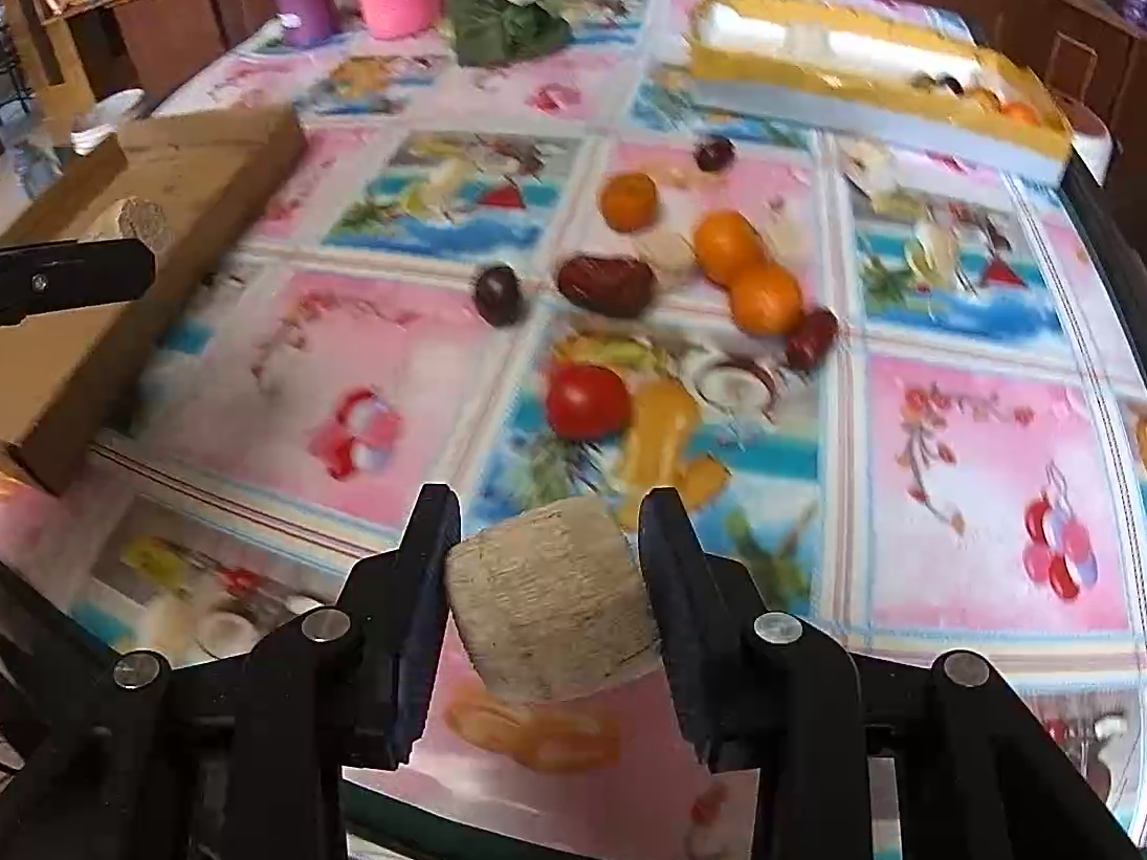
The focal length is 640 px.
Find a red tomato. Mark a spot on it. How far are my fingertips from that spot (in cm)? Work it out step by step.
Where the fingertips would meet: at (549, 512), depth ≈ 12.9 cm
Red tomato: at (591, 404), depth ≈ 23.1 cm
Forward = object depth − fingertip depth = 23.1 − 12.9 = 10.2 cm
Right of the fingertips ≈ 1.6 cm
Down from the fingertips ≈ -1.1 cm
Total distance = √(forward² + right² + down²) = √(10.2² + 1.6² + (-1.1)²) = 10.4 cm
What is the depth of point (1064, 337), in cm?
25.6
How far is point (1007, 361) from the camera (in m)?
0.251
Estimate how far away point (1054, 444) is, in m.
0.216
